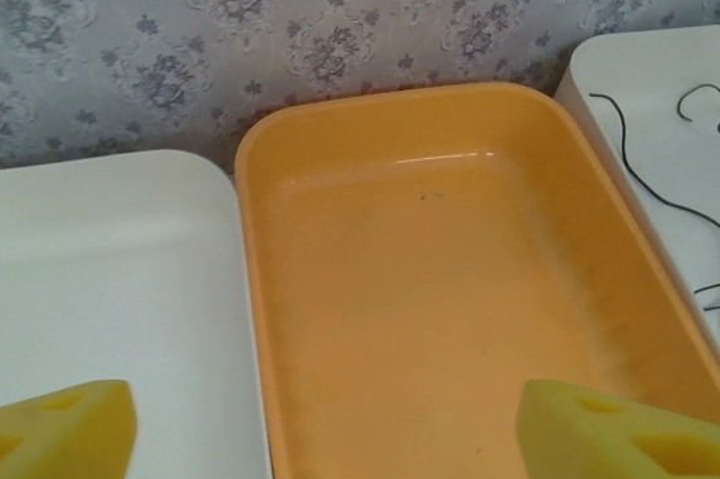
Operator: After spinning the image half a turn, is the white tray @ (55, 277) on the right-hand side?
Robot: yes
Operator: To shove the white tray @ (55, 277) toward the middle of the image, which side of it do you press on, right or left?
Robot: left
